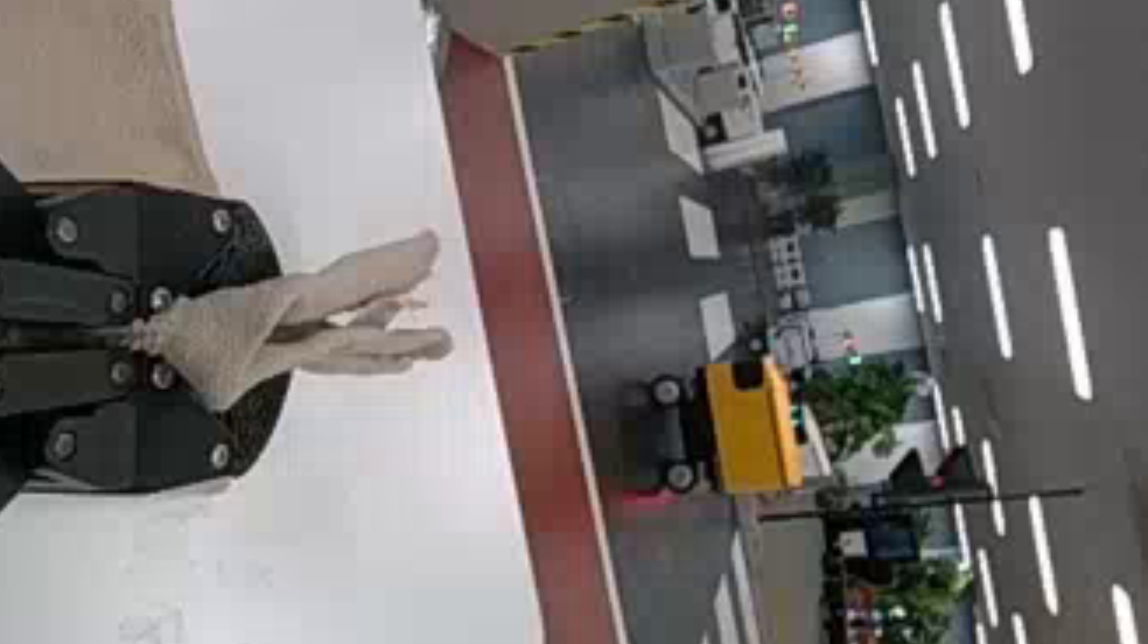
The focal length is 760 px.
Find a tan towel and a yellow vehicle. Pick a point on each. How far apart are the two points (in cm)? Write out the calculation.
Tan towel: pixel (36, 12), depth ≈ 25.7 cm
Yellow vehicle: pixel (743, 446), depth ≈ 411.3 cm
Gap in the image plane ≈ 141.8 cm
Depth gap = 411.3 - 25.7 = 385.6 cm
Straight-line distance = √(gap in the image plane² + depth gap²) = √(141.8² + 385.6²) = 410.8 cm
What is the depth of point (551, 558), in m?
2.916
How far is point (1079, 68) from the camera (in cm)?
457.5
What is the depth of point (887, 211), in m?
13.610
